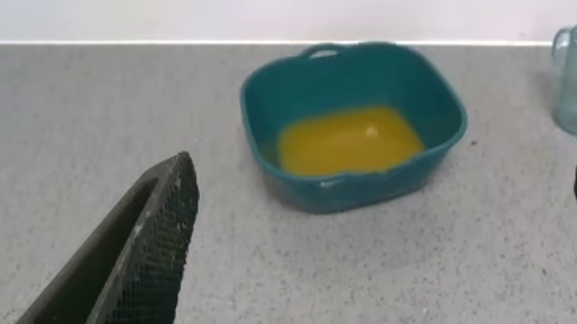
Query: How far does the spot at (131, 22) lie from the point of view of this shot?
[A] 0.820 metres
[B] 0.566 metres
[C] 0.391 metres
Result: A
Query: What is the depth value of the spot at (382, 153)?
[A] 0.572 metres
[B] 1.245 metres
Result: A
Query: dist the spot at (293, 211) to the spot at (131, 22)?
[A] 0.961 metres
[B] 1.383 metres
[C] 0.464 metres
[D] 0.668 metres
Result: C
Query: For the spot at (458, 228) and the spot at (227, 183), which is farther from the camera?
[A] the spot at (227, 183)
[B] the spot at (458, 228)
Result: A
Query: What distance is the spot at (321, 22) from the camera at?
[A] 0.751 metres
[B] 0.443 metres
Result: A
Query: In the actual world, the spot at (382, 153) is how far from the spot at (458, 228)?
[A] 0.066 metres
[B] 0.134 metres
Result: B
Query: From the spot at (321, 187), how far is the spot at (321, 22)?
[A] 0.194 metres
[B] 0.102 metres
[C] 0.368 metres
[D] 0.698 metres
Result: C
